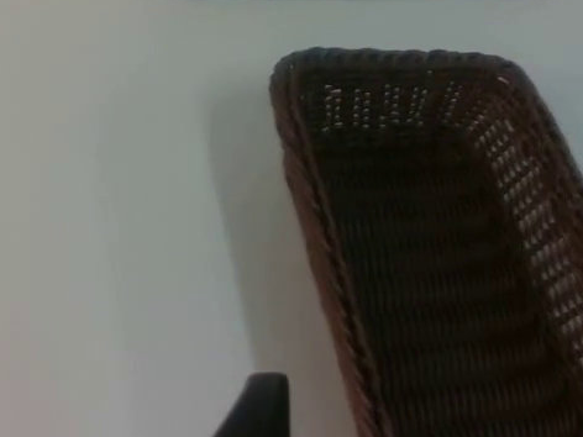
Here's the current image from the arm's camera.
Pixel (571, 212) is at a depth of 18.2 inches.
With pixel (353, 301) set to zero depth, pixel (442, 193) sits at 5.5 inches.
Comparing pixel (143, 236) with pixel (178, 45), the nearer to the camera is pixel (143, 236).
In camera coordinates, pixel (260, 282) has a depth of 17.7 inches.
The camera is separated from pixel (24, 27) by 19.9 inches.
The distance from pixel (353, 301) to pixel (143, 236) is 5.5 inches.
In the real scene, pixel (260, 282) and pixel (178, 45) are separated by 7.6 inches, point to point.
